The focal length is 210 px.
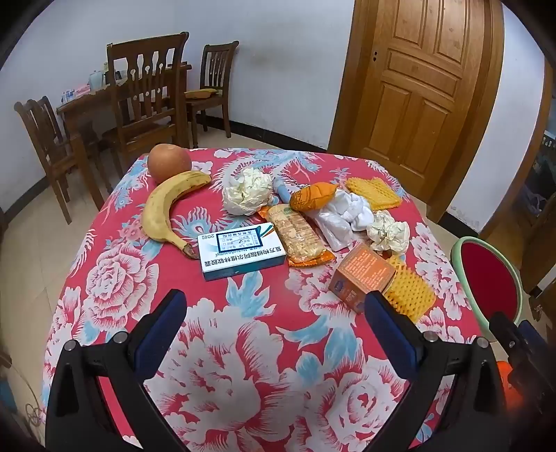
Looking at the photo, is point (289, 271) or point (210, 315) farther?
point (289, 271)

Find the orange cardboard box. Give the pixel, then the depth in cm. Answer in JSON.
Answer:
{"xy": [361, 274], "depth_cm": 18.2}

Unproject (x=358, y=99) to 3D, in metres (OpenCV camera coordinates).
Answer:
(0.576, -0.929, 1.227)

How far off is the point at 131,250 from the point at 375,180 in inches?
16.41

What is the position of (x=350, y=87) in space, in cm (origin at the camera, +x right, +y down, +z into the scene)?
(47.4, -91.3, 108.5)

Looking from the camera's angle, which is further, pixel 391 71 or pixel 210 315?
pixel 391 71

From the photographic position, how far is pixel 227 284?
21.2 centimetres

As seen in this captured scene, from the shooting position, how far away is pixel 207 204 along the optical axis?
0.970ft

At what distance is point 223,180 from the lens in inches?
13.45

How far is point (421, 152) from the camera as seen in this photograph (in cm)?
122.0

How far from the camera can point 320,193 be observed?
245 millimetres

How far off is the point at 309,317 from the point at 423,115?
1578mm

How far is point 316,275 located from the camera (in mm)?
230

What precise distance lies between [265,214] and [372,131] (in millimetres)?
1524

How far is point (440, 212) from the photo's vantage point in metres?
1.160

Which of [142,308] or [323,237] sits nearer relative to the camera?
[142,308]

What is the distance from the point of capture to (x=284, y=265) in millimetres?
236

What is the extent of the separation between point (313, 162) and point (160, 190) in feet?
0.968
